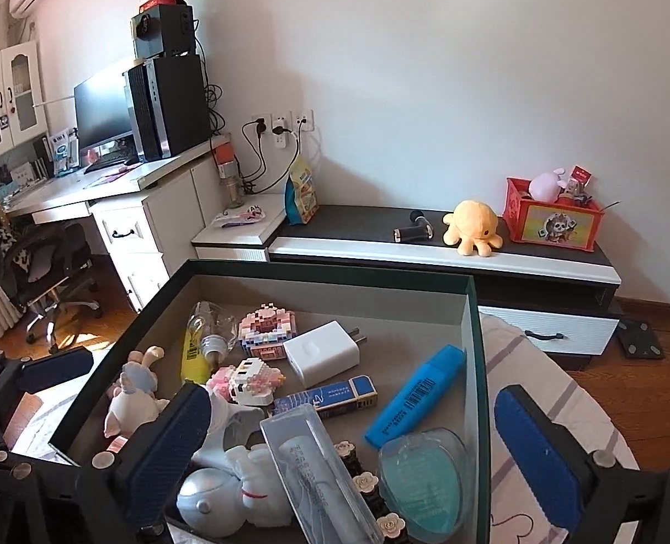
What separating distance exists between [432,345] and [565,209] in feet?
3.113

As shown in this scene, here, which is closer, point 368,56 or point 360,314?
point 360,314

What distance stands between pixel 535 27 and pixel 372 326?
3.904 feet

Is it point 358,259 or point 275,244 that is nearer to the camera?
point 358,259

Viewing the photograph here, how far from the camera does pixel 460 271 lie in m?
0.943

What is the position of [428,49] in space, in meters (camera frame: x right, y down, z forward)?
(0.302, -0.754, 0.937)

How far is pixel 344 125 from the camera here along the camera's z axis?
1.161 metres

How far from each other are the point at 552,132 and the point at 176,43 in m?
1.369

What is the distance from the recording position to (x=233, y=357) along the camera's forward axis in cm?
28.0

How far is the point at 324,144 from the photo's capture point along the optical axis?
1220 mm

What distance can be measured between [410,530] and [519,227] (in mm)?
1056

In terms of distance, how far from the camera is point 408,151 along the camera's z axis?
1.155m

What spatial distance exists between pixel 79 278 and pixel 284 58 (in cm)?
161.0

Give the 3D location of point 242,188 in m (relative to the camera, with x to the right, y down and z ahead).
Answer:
(-0.370, -0.334, 1.302)

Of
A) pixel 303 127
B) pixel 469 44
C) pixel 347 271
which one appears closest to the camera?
pixel 347 271

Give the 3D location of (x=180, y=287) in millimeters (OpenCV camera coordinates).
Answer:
(-154, 13, 314)

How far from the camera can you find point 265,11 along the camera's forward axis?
0.967 metres

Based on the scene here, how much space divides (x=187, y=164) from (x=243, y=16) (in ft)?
2.036

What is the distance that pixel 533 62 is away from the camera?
84.8 cm

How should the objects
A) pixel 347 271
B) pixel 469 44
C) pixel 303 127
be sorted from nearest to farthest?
pixel 347 271, pixel 469 44, pixel 303 127

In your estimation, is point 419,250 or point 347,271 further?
point 419,250

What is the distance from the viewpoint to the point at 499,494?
162mm

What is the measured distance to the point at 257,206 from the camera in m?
1.277
